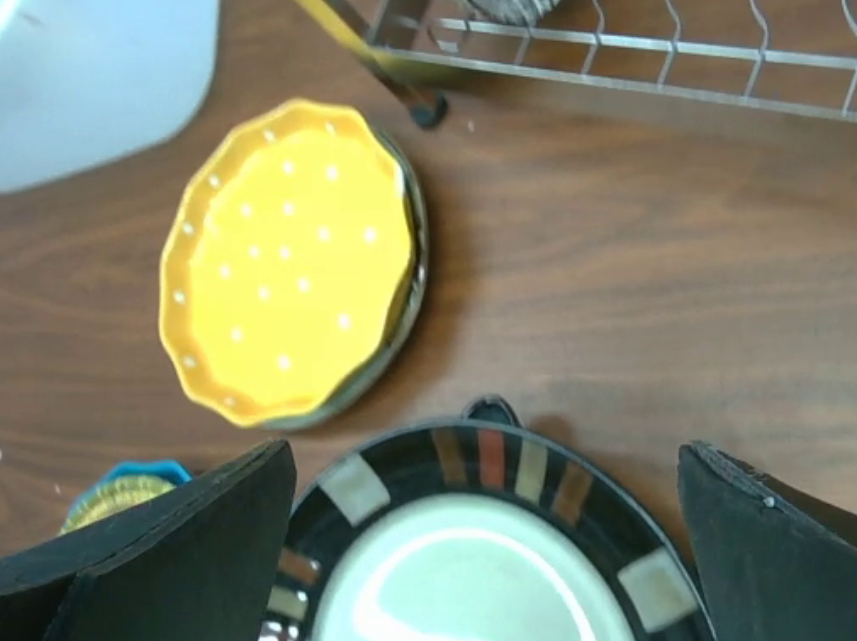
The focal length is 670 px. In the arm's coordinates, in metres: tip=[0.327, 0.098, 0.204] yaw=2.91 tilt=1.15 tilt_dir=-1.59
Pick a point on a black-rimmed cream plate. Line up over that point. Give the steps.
Black-rimmed cream plate: pixel (481, 606)
Where the gripper would land: (619, 481)
Gap right in the picture ≈ -0.066 m
Gap up in the picture ≈ -0.050 m
Picture right, in the arm's axes = (cos(yaw), sin(yaw)) = (cos(2.91), sin(2.91)) = (-0.973, 0.230)
Picture up, in the arm's axes = (-sin(yaw), cos(yaw)) = (-0.230, -0.973)
Move = gap right * picture right + gap up * picture up = -0.066 * (-0.973, 0.230) + (-0.050) * (-0.230, -0.973) = (0.076, 0.033) m
Target = tip + move = (0.327, 0.098) + (0.076, 0.033) = (0.403, 0.131) m
Distance to move = sqrt(0.076^2 + 0.033^2) = 0.083 m
Already lined up (within 0.02 m)? 0.083 >= 0.02, so no
